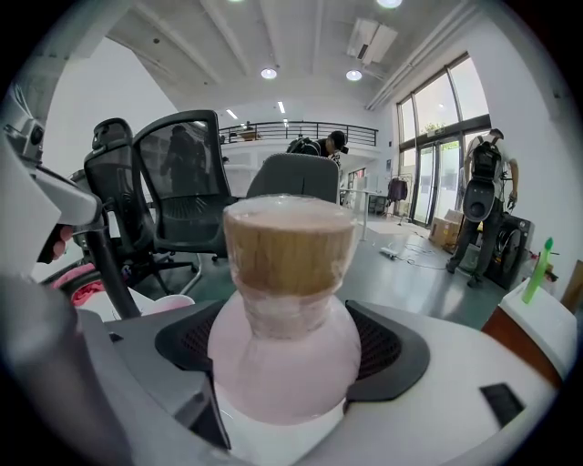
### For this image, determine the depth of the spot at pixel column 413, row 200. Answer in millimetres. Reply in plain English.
From the lens, the spot at pixel column 413, row 200 is about 3205 millimetres away.

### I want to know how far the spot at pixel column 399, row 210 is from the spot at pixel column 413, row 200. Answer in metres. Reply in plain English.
As the crow flies, the spot at pixel column 399, row 210 to the spot at pixel column 413, row 200 is 0.635 metres.

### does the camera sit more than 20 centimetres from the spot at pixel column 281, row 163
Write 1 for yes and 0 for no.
1

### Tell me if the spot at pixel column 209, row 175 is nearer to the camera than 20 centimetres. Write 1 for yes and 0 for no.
0

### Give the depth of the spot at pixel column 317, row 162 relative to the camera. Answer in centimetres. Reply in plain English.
The distance from the camera to the spot at pixel column 317, row 162 is 49.1 centimetres.

